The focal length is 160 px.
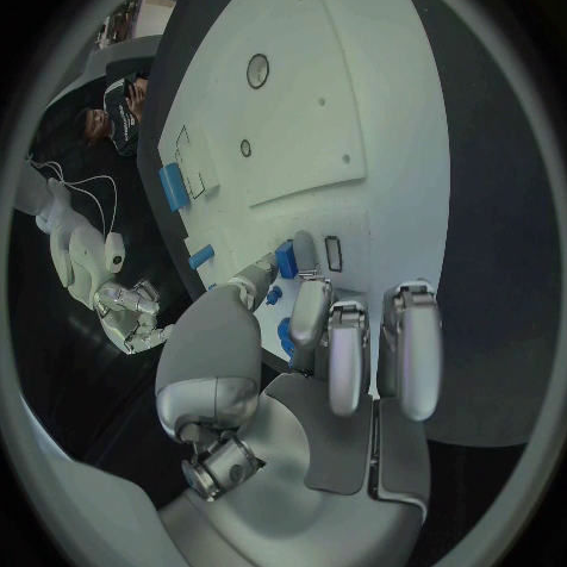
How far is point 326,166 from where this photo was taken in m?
0.088

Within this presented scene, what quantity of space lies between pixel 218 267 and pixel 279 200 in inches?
6.13

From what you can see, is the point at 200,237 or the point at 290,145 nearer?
the point at 290,145

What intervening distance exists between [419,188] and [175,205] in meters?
0.291

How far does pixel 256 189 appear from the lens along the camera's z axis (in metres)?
0.130

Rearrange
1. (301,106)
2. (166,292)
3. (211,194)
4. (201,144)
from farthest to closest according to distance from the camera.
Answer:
(166,292)
(211,194)
(201,144)
(301,106)

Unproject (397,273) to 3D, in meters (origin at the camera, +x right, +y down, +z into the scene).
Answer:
(0.082, -0.006, 0.098)

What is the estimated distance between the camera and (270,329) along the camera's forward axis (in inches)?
10.30

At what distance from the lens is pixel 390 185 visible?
77 mm

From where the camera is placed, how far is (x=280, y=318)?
226mm

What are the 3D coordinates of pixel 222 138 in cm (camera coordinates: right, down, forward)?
(-6.2, -11.5, 13.0)

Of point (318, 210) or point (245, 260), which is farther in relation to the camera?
point (245, 260)

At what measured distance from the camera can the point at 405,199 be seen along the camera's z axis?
0.075m

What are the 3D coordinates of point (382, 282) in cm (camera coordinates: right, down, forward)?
(7.6, 0.0, 10.9)

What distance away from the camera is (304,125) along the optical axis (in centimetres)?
8.2

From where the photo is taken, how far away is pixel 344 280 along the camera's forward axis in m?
0.122

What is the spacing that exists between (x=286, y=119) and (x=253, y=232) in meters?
0.098

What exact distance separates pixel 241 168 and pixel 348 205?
0.096 metres

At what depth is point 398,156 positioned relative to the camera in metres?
0.066

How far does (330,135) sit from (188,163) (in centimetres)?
17.3

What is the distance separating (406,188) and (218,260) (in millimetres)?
237

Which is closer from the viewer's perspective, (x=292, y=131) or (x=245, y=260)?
(x=292, y=131)

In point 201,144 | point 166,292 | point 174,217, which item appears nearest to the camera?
point 201,144
